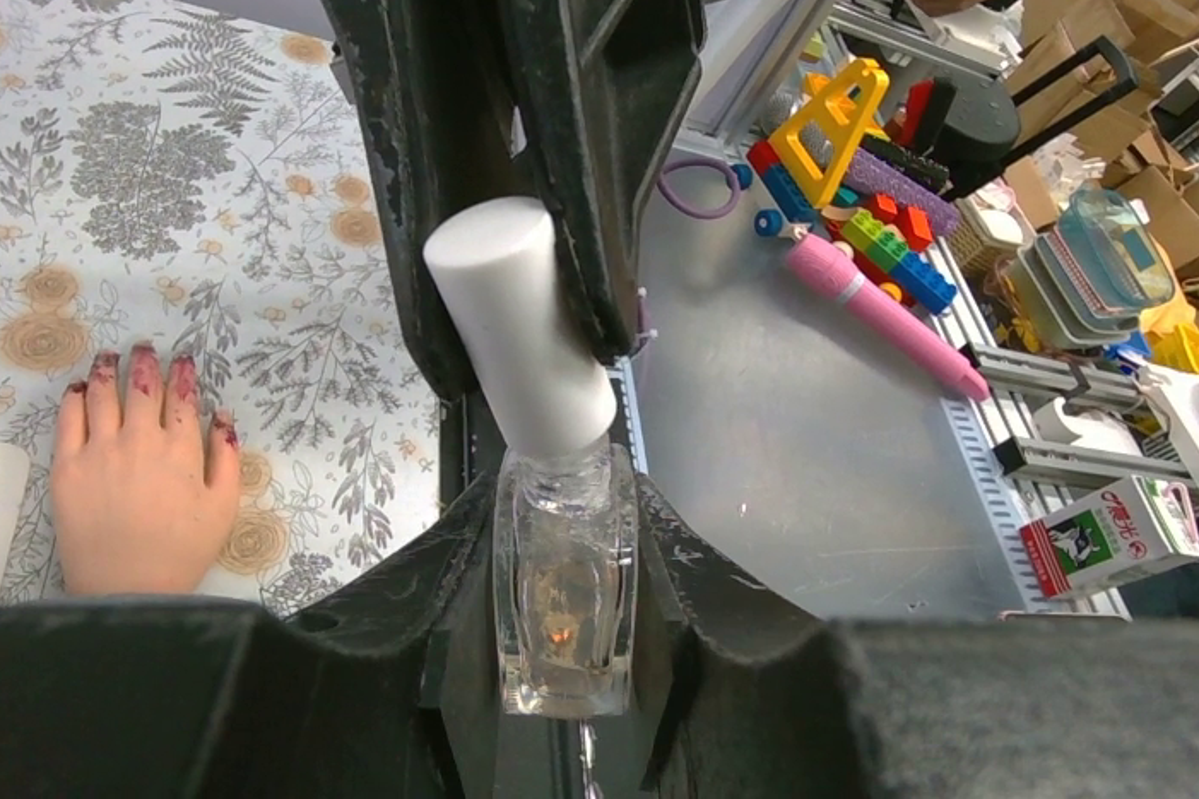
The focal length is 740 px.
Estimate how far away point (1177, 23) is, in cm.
250.5
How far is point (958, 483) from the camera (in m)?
0.658
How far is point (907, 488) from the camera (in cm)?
62.9
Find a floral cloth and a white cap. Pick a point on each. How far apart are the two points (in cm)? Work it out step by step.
Floral cloth: pixel (112, 192), depth: about 50.0 cm
White cap: pixel (490, 250), depth: about 8.1 cm
Gap across the image: about 33.4 cm
Depth gap = 50.0 - 8.1 = 41.9 cm
Total distance = sqrt(gap across the image^2 + depth gap^2) = sqrt(33.4^2 + 41.9^2) = 53.6 cm
